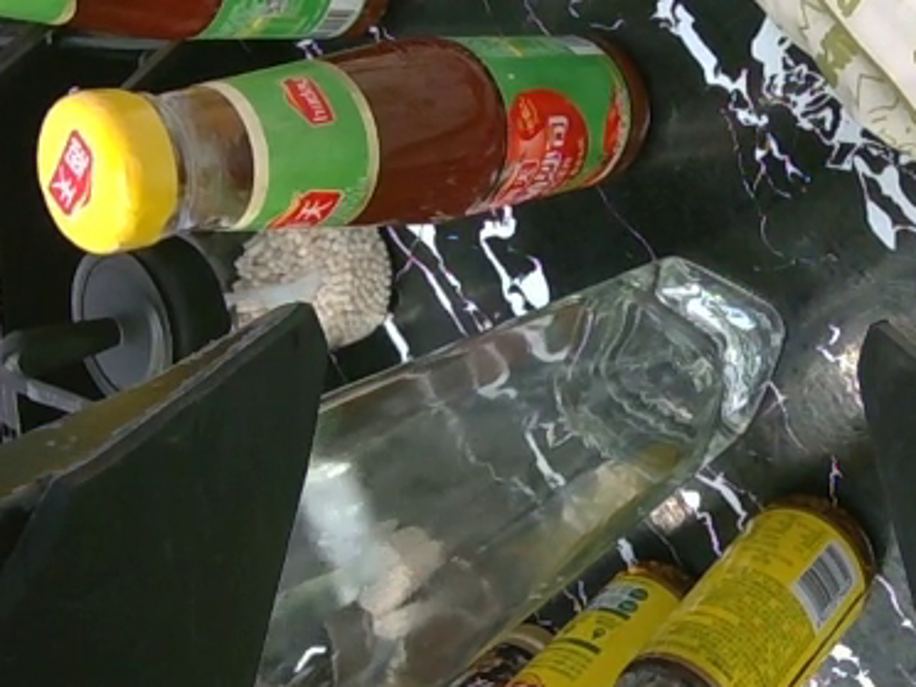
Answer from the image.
how much left or right till im lined up with the yellow-labelled sauce bottle at (712, 685)
I need it in millimeters. Use a full sentence.
In the left-right direction, the yellow-labelled sauce bottle at (712, 685) is displaced from the claw by 31 millimetres to the right.
Where along the depth axis is the yellow-labelled sauce bottle at (712, 685), counting from the camera? I need it in millimeters. Use a full sentence.
The yellow-labelled sauce bottle at (712, 685) appears at a camera distance of 237 millimetres.
